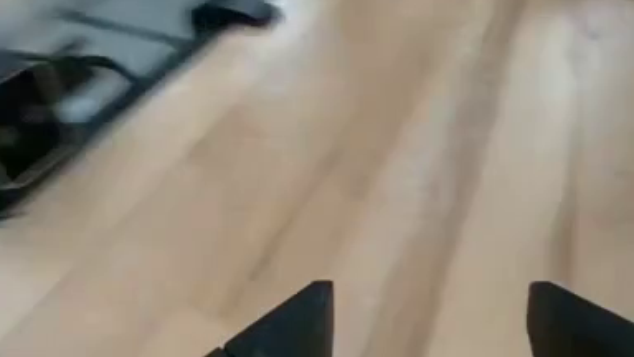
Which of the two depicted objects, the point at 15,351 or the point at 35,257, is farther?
the point at 35,257

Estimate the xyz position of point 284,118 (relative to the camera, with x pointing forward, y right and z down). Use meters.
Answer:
(0.296, -0.016, -0.032)

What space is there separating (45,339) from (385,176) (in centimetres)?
15.4

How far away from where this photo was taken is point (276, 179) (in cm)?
25.8

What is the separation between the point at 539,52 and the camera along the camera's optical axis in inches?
13.96

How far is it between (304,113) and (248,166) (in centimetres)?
5.3

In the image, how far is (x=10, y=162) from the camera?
0.238 meters

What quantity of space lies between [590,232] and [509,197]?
39 mm

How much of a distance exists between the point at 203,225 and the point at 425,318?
0.103 meters

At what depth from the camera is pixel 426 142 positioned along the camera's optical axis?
0.911 feet

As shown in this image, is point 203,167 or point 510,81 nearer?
point 203,167

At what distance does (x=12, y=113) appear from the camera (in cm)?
23.4

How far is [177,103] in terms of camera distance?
309 millimetres

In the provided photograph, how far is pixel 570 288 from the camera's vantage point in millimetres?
203

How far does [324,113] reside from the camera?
300 mm

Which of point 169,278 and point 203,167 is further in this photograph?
point 203,167

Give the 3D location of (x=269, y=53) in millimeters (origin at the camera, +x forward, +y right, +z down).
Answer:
(352, -29, -79)

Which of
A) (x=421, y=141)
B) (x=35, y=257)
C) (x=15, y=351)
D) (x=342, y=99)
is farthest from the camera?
(x=342, y=99)

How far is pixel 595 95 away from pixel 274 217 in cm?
21.5

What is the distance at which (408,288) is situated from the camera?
206mm

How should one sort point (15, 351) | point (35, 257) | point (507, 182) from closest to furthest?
1. point (15, 351)
2. point (35, 257)
3. point (507, 182)

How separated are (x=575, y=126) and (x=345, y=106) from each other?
0.427 feet

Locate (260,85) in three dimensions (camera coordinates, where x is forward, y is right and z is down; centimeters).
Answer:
(32.4, -3.2, -5.5)
